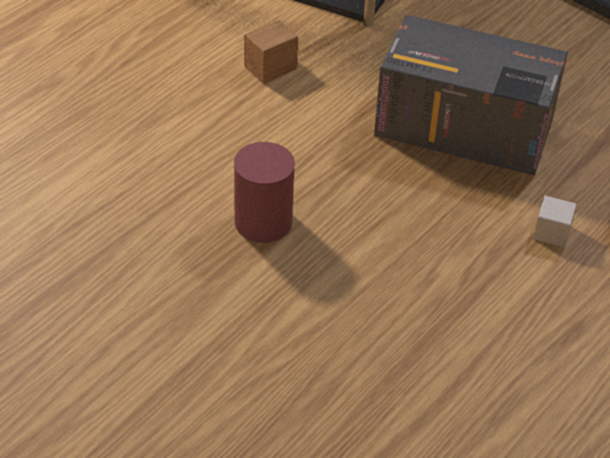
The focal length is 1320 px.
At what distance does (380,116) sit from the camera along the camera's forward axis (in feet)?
3.338

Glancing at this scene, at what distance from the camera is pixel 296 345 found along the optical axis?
884mm

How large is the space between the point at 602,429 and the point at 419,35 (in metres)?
0.339

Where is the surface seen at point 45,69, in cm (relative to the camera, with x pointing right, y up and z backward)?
(-21.2, 13.0, -107.7)

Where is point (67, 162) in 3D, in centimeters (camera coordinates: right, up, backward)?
(-18.0, 5.0, -100.1)

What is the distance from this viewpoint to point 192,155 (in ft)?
3.319

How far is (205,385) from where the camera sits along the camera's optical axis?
33.80 inches

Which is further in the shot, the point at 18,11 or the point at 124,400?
the point at 18,11

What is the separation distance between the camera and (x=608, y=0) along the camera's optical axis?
114.5cm

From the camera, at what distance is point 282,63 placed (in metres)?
1.072

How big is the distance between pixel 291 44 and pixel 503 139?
19.4 centimetres

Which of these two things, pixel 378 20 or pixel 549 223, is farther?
pixel 378 20

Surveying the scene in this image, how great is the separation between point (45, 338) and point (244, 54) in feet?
1.038

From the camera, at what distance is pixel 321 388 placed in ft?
2.821

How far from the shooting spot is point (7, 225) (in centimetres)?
95.3

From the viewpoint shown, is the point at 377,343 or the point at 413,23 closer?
the point at 377,343

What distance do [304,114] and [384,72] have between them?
90mm
